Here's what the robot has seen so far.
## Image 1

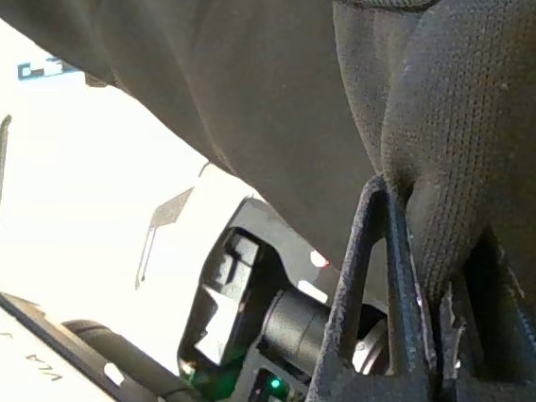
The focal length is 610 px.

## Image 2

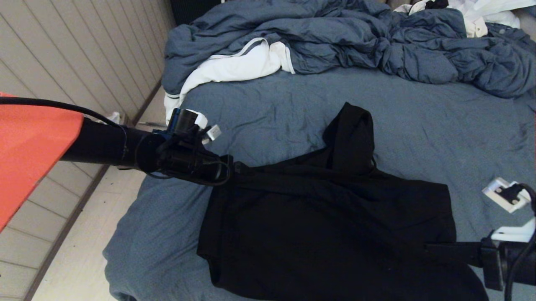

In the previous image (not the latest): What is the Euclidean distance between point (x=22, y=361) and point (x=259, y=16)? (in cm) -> 29.8
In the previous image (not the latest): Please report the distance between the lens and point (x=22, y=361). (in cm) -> 43.4
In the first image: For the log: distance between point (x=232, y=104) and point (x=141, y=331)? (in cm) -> 68.9
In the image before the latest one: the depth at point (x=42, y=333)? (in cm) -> 46.1
